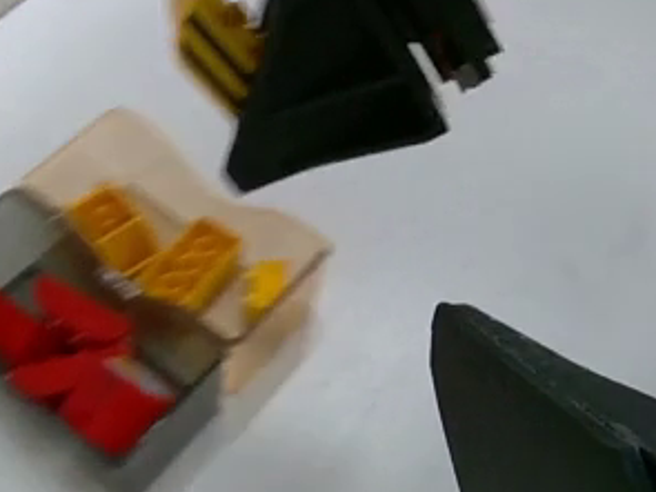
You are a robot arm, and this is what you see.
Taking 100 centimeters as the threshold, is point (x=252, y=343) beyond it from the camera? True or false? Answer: False.
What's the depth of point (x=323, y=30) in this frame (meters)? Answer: Close to 0.263 meters.
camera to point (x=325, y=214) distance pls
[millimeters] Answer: Estimated at 550 millimeters.
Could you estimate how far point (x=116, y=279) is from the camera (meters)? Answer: Close to 0.459 meters.
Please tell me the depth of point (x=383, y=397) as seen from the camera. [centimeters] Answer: About 48.1 centimeters from the camera.
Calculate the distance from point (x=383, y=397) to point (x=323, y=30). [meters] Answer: It's about 0.264 meters.
